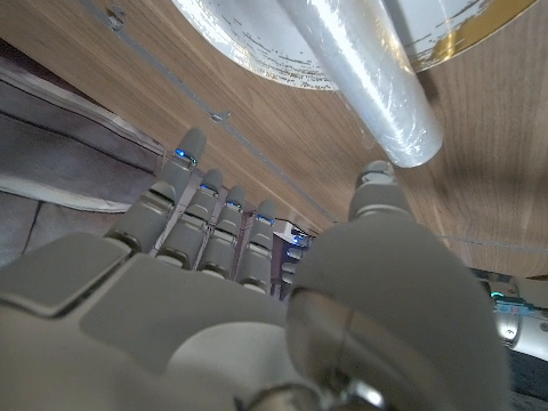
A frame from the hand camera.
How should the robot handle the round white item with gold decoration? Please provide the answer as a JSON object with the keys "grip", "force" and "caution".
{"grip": "hold it by the rim", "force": "gentle", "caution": "clear anything resting on it first and keep it level"}

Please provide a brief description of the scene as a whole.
A grey robotic hand with several fingers extends over a surface with a wood-grain finish. A shiny, pale cylinder lies across a round white item with gold decoration near the top of the view. Grey fabric is visible on the left.

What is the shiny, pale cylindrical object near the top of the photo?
It appears to be a roll of clear plastic film.

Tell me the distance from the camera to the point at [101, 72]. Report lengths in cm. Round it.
About 40cm

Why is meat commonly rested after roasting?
Resting allows the juices to redistribute, so that less liquid is lost when the meat is carved.

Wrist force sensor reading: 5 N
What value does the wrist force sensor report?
The wrist force sensor reports 5 N.

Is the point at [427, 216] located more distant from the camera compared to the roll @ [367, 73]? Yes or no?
Yes

